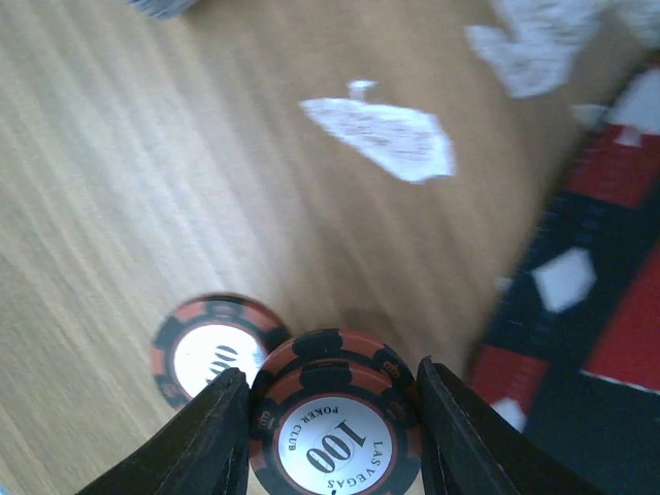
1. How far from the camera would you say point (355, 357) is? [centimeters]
9.0cm.
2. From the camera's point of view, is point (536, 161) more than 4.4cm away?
Yes.
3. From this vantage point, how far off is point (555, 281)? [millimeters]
98mm.
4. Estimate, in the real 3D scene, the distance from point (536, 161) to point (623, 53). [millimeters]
28mm.
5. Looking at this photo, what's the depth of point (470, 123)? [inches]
3.6in.
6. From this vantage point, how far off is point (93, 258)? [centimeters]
10.6cm.
